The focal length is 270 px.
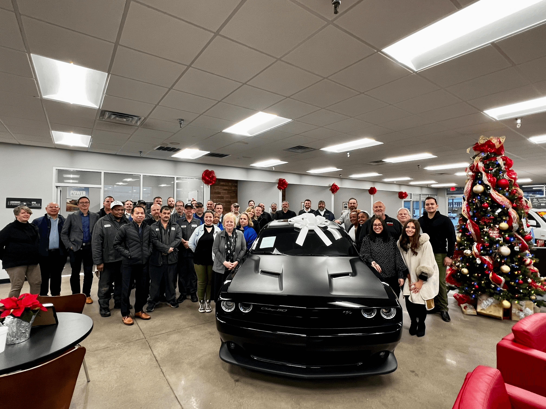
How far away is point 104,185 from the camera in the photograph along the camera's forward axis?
700cm

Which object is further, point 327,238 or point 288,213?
point 288,213

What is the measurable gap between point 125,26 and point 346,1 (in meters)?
1.69

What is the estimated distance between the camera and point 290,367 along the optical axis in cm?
195

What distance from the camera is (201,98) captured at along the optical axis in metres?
3.50

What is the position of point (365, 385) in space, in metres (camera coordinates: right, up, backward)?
(0.72, -1.42, -2.08)

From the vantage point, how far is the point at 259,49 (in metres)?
2.41

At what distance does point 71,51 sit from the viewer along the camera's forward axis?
2.42 meters

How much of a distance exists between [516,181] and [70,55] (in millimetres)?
6314

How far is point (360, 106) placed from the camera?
148 inches

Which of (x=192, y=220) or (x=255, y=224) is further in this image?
(x=255, y=224)

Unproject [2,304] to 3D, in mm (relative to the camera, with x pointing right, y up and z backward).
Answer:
(-1586, -587, -1563)

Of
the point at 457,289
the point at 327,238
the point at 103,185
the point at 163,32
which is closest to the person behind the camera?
the point at 163,32

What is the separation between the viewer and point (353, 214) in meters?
4.70

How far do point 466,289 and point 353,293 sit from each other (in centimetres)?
272

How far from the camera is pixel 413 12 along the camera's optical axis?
1.95 meters

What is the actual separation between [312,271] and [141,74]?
2.70 metres

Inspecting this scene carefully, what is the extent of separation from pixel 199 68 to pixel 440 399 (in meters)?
3.55

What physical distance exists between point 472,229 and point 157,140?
5.80m

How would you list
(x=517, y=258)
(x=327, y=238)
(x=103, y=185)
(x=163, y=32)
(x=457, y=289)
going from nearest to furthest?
(x=163, y=32) < (x=327, y=238) < (x=517, y=258) < (x=457, y=289) < (x=103, y=185)

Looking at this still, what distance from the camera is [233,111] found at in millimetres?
4000

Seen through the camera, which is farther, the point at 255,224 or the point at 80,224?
the point at 255,224

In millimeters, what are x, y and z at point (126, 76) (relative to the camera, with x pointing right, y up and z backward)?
(-1590, 1391, -2895)
